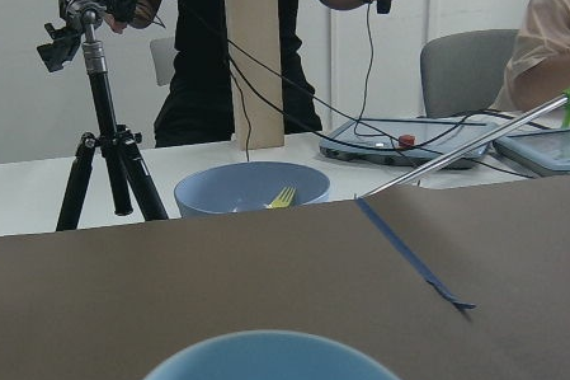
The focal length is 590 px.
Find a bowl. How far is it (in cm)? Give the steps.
Position in the image: (234, 187)
Opposite edges: (174, 193), (328, 178)
Span in pixels = sqrt((328 - 174)^2 + (193 - 178)^2) = 155 px
Physical span: about 19.5 cm
Depth = focal length * physical span / span in pixels = 590 * 19.5 / 155 = 74.2 cm
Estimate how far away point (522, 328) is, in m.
0.408
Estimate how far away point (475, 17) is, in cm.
249.7
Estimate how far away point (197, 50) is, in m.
1.519
